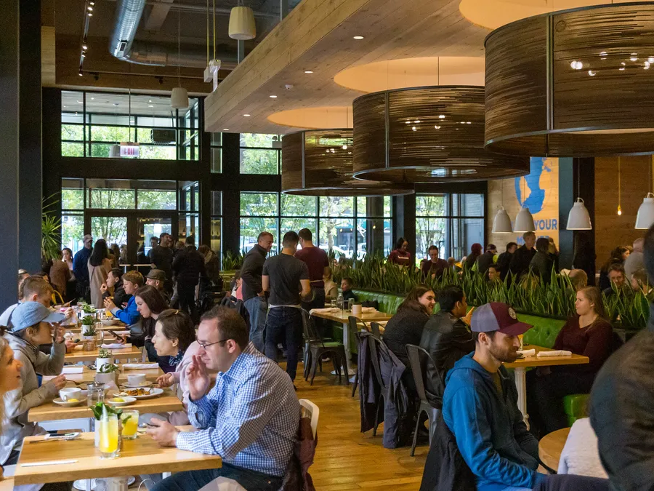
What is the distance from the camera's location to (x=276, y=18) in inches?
588

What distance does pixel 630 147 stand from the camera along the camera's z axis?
4751mm

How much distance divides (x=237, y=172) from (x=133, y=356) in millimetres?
14814

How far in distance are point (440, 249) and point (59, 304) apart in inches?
506

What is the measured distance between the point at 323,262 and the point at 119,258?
970 centimetres

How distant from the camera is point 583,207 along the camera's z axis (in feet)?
34.3

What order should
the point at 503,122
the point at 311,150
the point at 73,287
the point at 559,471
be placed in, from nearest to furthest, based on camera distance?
the point at 559,471, the point at 503,122, the point at 311,150, the point at 73,287

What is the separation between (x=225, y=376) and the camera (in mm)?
3437

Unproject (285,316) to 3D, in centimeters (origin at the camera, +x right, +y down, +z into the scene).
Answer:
(-45, 78, 878)

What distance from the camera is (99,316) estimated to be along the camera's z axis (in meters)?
8.49

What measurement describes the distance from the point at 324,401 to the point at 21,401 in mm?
4236

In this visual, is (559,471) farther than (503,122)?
No

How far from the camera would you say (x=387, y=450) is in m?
6.14

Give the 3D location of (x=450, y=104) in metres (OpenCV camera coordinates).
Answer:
(0.91, -1.04, 5.85)

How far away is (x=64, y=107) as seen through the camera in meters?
19.3

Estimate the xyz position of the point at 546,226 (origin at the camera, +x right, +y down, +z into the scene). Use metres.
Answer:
(4.70, -0.40, 16.97)

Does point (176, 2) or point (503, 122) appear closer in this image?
point (503, 122)

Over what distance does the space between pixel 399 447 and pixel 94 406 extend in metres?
3.48

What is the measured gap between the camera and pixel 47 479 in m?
2.92

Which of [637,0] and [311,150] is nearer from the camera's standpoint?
[637,0]

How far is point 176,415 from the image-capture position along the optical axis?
13.8 feet

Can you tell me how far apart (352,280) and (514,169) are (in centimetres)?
528

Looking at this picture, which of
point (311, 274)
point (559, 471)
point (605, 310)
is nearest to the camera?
point (559, 471)
